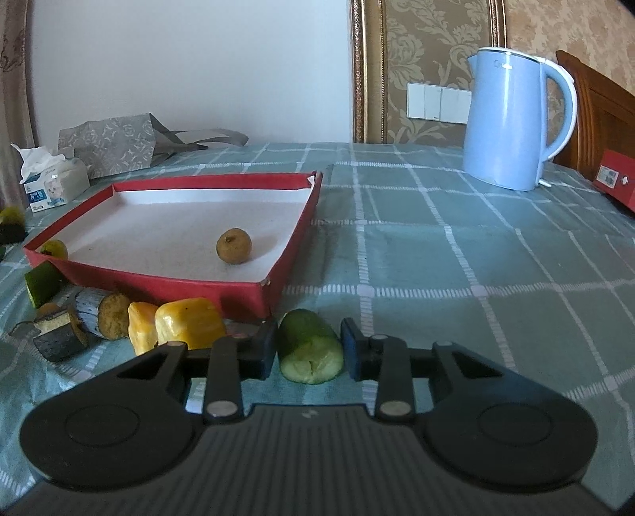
Camera distance of the worktop at (456, 254) (mm)? Answer: 244 mm from the camera.
How much distance lies between the worktop at (456, 254) and the grey printed gift bag at (111, 147), point to point (mm)? Answer: roughly 654 mm
What's the depth to the gilt moulding at (367, 71) (mm)? Answer: 583 mm, roughly.
Calculate the distance from the pale blue electric kettle at (512, 119) to the gilt moulding at (367, 71). (Unit: mm) Answer: About 362 mm apart.
In this image, is the pale blue electric kettle at (512, 119) over 200 mm away from the camera? Answer: yes
Report the depth value at the grey printed gift bag at (111, 147). (Unit: mm) Answer: I'd estimate 502 mm.
Let me know the depth of the surface at (100, 345). (Unit: mm) Answer: About 166 mm.
please estimate depth for the surface at (314, 353)
(Unit: mm) Answer: It's 122 mm away.
